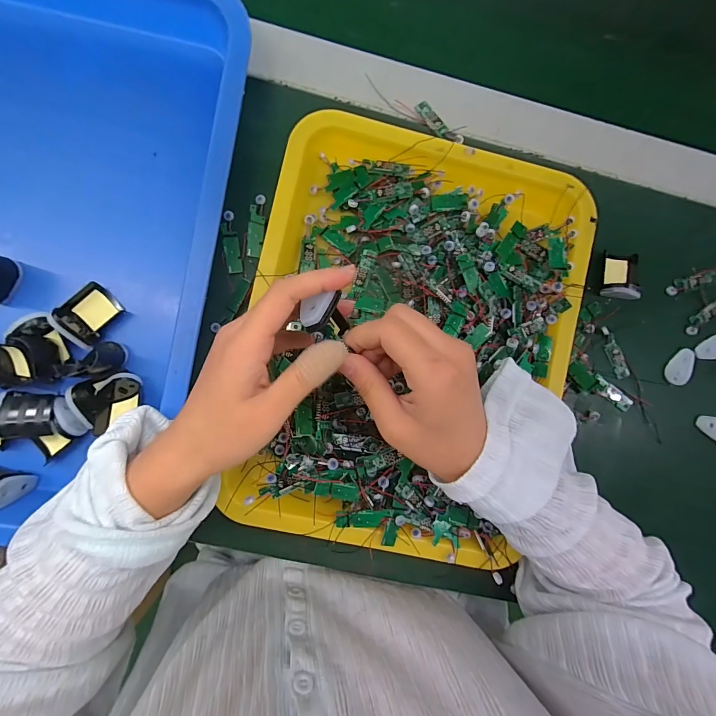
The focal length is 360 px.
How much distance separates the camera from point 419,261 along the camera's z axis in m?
0.305

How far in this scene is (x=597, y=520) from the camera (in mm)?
241

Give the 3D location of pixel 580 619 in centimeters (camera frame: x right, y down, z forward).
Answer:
(14.4, 16.9, 23.7)

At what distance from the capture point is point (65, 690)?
214mm

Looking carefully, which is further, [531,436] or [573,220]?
[573,220]

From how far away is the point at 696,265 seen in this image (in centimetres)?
34.4

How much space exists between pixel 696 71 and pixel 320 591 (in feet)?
3.620

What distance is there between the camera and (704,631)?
0.232 meters

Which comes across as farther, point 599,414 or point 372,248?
point 599,414

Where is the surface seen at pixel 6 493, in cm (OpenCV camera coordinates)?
(-25.7, 9.8, 26.2)

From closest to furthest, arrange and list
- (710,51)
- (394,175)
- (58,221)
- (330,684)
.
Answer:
(330,684) → (394,175) → (58,221) → (710,51)

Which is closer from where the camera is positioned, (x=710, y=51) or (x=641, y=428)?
(x=641, y=428)

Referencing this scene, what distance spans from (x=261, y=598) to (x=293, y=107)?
0.413m

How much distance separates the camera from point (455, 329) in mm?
276

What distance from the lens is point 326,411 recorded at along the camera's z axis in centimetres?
27.7

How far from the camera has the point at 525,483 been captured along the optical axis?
0.220m

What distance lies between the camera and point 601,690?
20.6 centimetres

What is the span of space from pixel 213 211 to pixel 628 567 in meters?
0.380

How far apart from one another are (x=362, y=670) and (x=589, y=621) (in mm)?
146

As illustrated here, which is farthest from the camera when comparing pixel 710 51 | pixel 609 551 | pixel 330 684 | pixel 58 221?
pixel 710 51

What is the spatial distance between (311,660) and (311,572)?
0.283ft

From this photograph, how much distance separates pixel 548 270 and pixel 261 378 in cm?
25.6

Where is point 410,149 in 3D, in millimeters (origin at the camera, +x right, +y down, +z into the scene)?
(43, -170, 293)
